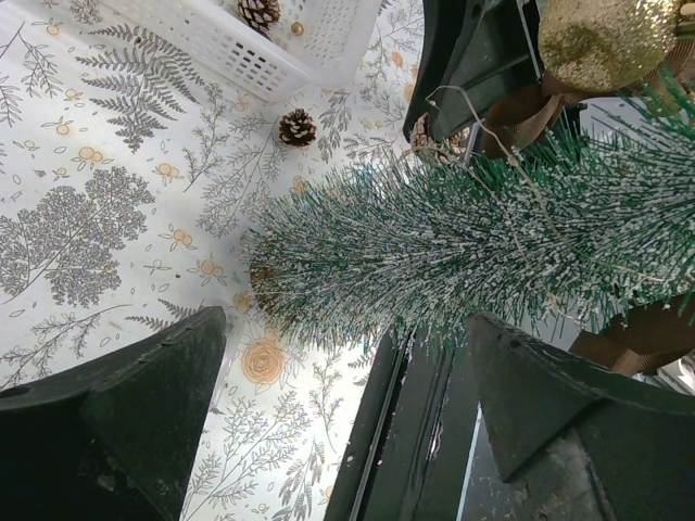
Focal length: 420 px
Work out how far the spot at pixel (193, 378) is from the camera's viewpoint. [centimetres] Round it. About 12 centimetres.
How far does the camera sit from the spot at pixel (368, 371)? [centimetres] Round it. About 44 centimetres.
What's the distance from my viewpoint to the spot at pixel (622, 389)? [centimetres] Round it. About 8 centimetres.
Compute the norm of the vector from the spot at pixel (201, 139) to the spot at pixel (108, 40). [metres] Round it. About 0.11 metres.
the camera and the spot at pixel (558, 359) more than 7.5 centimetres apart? Yes.
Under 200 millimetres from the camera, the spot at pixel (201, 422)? Yes.
